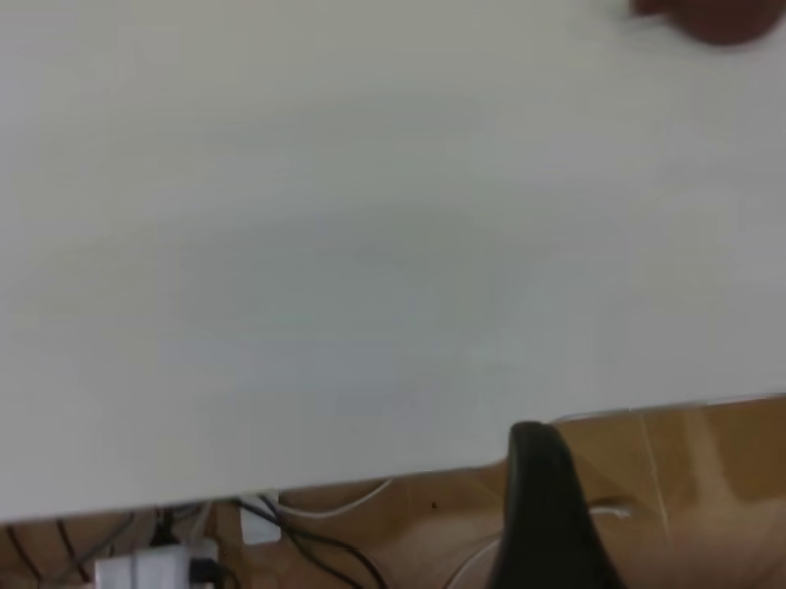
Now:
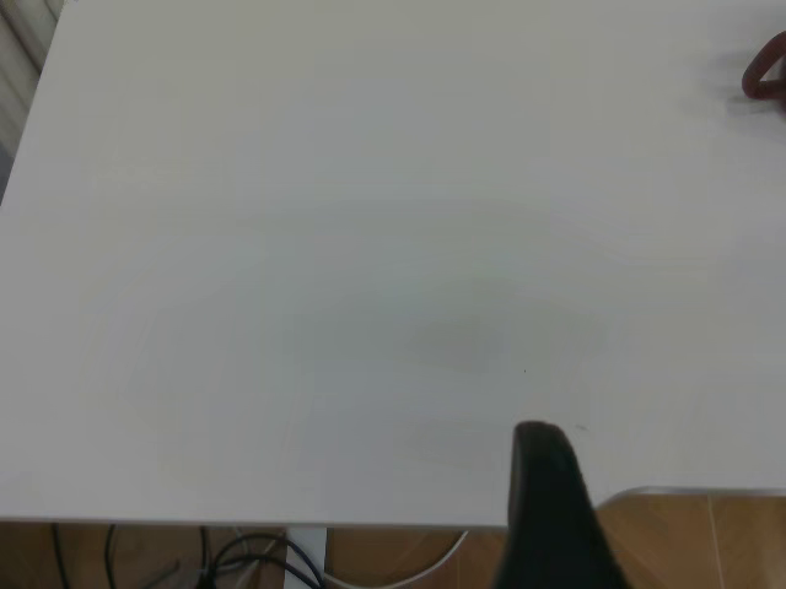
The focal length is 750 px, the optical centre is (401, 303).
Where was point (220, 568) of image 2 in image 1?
[175, 515]
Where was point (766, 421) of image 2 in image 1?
[674, 337]
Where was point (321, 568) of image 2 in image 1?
[275, 501]
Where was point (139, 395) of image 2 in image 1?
[63, 391]
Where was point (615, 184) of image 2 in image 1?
[517, 117]
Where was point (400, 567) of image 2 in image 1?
[352, 487]
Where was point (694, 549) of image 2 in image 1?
[621, 430]
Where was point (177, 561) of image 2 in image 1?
[131, 514]
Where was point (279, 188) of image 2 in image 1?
[175, 155]
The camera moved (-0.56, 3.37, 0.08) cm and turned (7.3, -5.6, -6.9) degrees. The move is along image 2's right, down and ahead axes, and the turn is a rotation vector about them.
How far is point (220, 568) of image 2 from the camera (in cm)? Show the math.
In image 1: (175, 515)
Lens distortion: small
With the camera's turn undone = (175, 515) rotated by (-7.3, 5.6, 6.9) degrees = (215, 590)
Disparity in y = 590 − 568 = 22 px
Pixels from centre = 590 − 303 = 287 px
Depth = (focal length × move down − pixels from centre × move ahead) ÷ disparity = (750 × 3.37 − 287 × 0.08) ÷ 22 = (2527.5 − 22.96) ÷ 22 = 2504.54 ÷ 22 = 113.8 cm
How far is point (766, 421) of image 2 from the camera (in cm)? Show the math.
In image 1: (674, 337)
Lens distortion: small
With the camera's turn undone = (674, 337) rotated by (-7.3, 5.6, 6.9) degrees = (753, 477)
Disparity in y = 477 − 421 = 56 px
Pixels from centre = 477 − 303 = 174 px
Depth = (focal length × move down − pixels from centre × move ahead) ÷ disparity = (750 × 3.37 − 174 × 0.08) ÷ 56 = (2527.5 − 13.92) ÷ 56 = 2513.58 ÷ 56 = 44.9 cm
